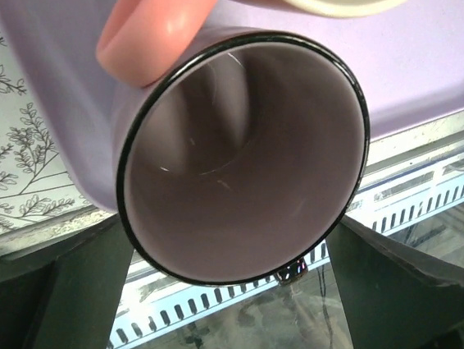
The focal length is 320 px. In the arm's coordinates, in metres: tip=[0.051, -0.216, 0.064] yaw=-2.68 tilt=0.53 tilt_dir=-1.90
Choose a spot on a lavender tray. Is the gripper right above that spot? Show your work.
Lavender tray: at (422, 58)
Spot straight below the gripper: (230, 218)
Offset right in the picture ~ 0.164 m
Offset up in the picture ~ 0.055 m
Picture right, in the arm's axes = (cos(yaw), sin(yaw)) = (cos(-2.68), sin(-2.68)) = (-0.895, -0.445)
Picture up, in the arm's axes = (-sin(yaw), cos(yaw)) = (0.445, -0.895)
Move = offset right * picture right + offset up * picture up = 0.164 * (-0.895, -0.445) + 0.055 * (0.445, -0.895) = (-0.122, -0.122) m
Target = tip + move = (0.051, -0.216) + (-0.122, -0.122) = (-0.071, -0.338) m
Distance to move = sqrt((-0.122)**2 + (-0.122)**2) = 0.173 m
Lined up (within 0.02 m)? 0.173 >= 0.02, so no
